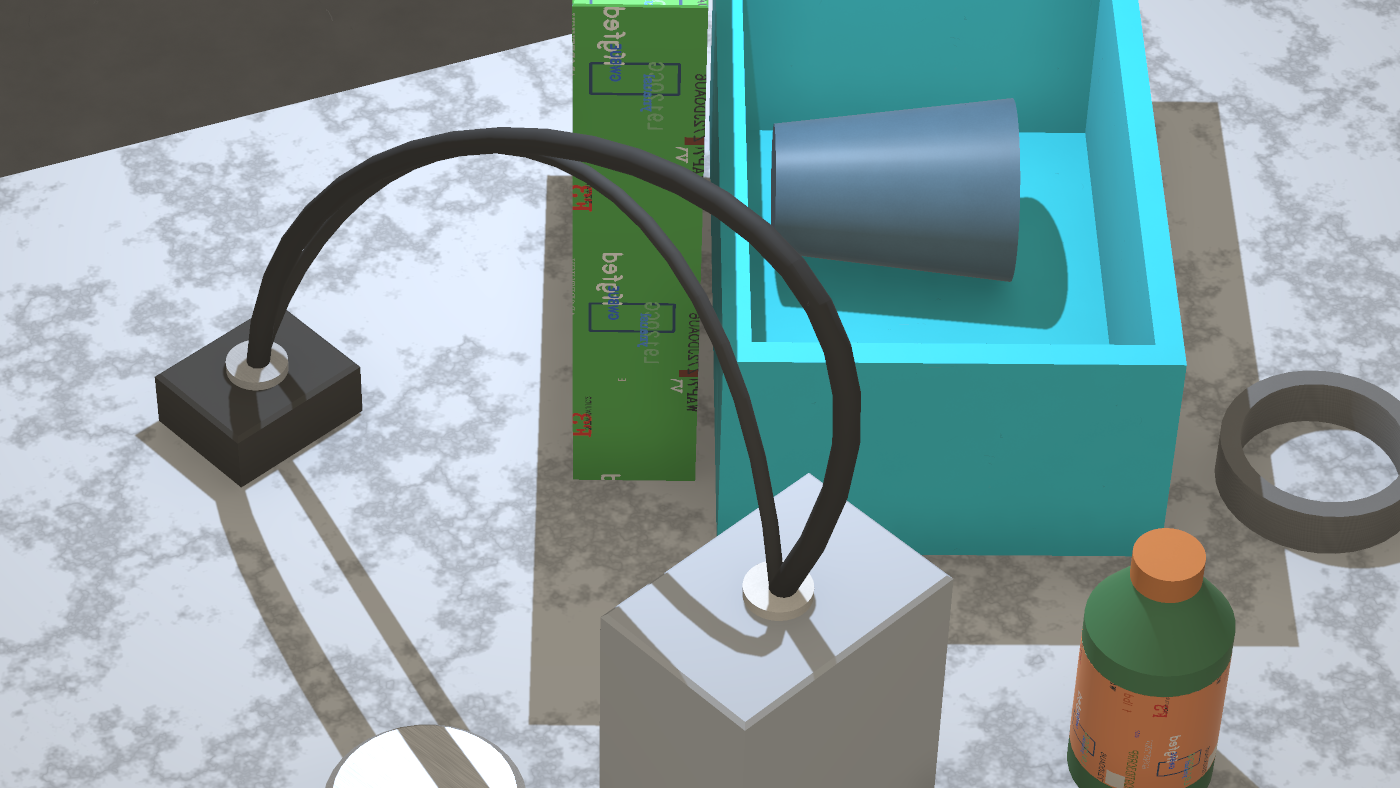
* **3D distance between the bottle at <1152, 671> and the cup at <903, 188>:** 1.1 feet.
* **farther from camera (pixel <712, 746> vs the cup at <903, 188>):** The cup at <903, 188>.
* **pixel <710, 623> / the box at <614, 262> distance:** 0.7 feet.
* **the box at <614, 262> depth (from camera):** 6.0 feet.
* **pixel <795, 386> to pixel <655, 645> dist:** 0.6 feet.
